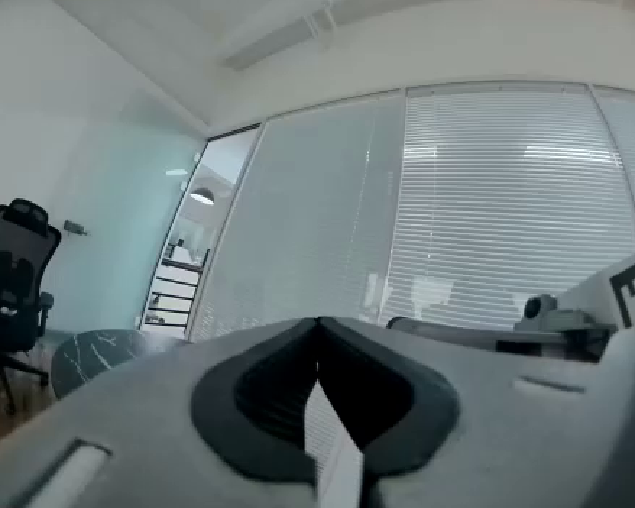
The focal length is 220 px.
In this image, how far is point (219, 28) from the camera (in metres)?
1.536

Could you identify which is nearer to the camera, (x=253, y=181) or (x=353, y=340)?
(x=353, y=340)

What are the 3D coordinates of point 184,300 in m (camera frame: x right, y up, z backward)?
(-1.640, -0.624, -2.513)

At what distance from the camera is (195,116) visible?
1881mm

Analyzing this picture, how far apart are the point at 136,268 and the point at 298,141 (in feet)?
6.141

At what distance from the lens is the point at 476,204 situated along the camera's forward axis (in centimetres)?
76.1

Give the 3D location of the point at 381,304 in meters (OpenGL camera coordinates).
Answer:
(0.252, -0.207, -0.867)

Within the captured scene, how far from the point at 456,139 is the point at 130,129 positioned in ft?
8.025

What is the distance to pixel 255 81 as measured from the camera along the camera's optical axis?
1902 millimetres

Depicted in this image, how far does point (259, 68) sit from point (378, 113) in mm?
1970

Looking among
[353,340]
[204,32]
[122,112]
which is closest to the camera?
[353,340]

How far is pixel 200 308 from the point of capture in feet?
4.454

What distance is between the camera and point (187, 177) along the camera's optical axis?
6.547 ft

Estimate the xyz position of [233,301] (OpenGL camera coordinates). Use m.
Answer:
(-0.481, -0.286, -1.236)

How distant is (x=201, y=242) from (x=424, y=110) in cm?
292.2

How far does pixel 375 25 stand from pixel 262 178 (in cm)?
176.3

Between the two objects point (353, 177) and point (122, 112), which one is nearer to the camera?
point (353, 177)

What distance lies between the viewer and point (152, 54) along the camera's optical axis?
4.106ft

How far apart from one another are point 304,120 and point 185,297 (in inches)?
95.17

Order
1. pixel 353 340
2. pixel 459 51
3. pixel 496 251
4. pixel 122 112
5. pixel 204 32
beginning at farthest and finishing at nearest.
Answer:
pixel 204 32, pixel 122 112, pixel 459 51, pixel 496 251, pixel 353 340

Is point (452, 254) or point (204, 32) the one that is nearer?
point (452, 254)

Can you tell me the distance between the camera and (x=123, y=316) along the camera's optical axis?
65.84 inches

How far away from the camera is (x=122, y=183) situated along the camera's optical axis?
144.8 centimetres
